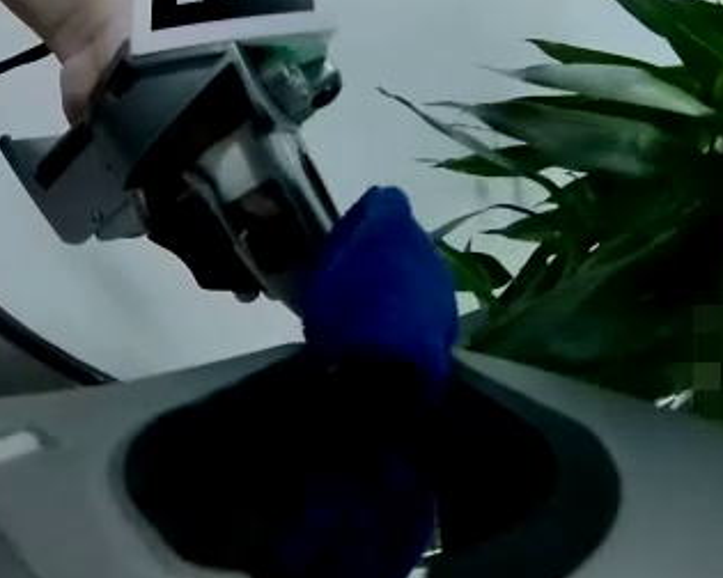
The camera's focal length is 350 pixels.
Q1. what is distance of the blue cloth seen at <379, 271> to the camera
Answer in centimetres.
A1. Approx. 8.5 cm.

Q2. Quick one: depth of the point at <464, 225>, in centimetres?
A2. Approx. 55.3 cm.

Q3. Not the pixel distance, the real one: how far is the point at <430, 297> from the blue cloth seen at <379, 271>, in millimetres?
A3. Approx. 15 mm.

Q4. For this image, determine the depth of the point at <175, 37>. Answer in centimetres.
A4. Approx. 7.3 cm.

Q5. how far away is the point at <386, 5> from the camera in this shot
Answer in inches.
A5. Approx. 11.4 in.

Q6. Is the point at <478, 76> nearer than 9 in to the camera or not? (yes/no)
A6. No.

